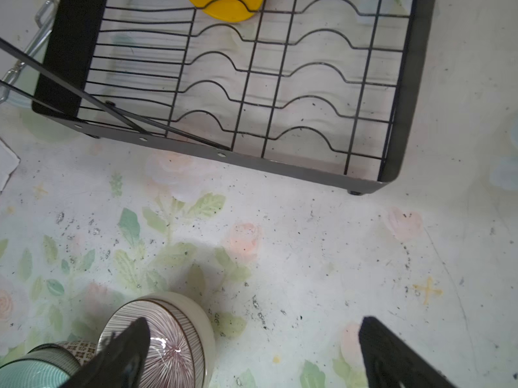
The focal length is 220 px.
In the gripper frame, how far must I translate up or down so I'm aligned with the teal bowl seen at 24,373 (millimetres)? Looks like 151mm down.
In the gripper frame, how far must I translate up or down so I'm aligned with the yellow bowl seen at 238,14 (millimetres)? Looks like 163mm up.
To grab the yellow bowl seen at 238,14, do I steer left or right? I'm going with left.
How far to go forward till I'm level with the teal bowl seen at 24,373 (millimetres)? 64mm in the pointing direction.
How far away along the pointing direction is the yellow bowl seen at 238,14 from the gripper fingertips (millimetres)? 274mm or so.
How far must the arm move sideways so the gripper is aligned with the teal bowl seen at 24,373 (millimetres)? My estimate is 230mm left.
